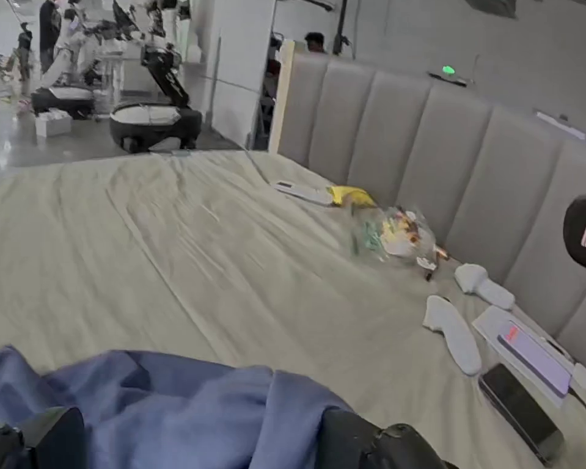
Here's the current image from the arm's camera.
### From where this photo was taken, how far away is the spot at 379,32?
7.002 m.

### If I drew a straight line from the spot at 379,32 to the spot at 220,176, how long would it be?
7.895 m.

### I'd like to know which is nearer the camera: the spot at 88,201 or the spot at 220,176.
The spot at 88,201.

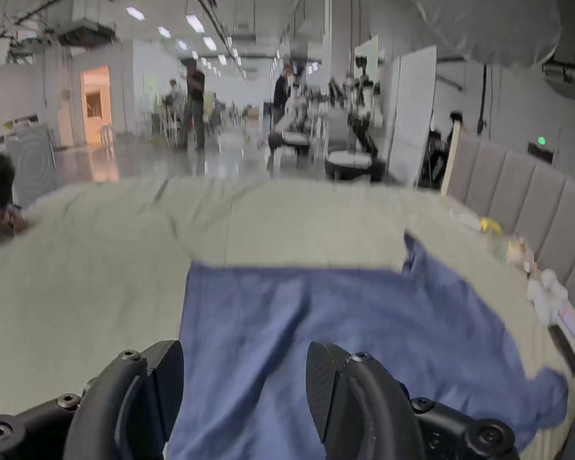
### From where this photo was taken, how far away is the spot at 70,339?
0.231 m.

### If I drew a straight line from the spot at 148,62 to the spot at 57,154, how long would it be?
3.710 m.

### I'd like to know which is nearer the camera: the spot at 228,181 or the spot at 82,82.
The spot at 228,181.

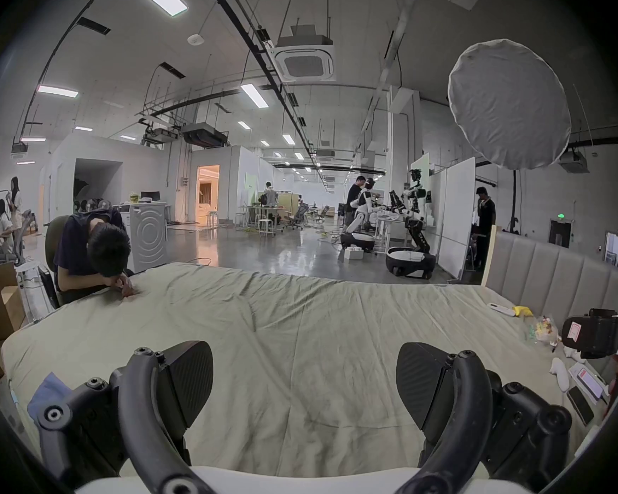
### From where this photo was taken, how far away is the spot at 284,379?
0.363 m.

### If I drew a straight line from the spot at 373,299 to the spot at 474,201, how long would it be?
2.400 m.

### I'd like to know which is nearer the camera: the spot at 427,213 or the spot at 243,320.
The spot at 243,320.

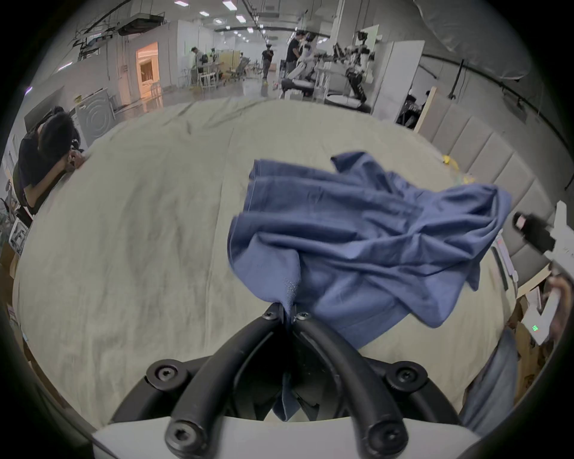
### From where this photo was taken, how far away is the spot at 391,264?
0.167 m.

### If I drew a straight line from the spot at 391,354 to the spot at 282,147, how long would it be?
0.383 m.

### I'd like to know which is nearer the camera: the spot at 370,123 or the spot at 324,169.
The spot at 324,169.

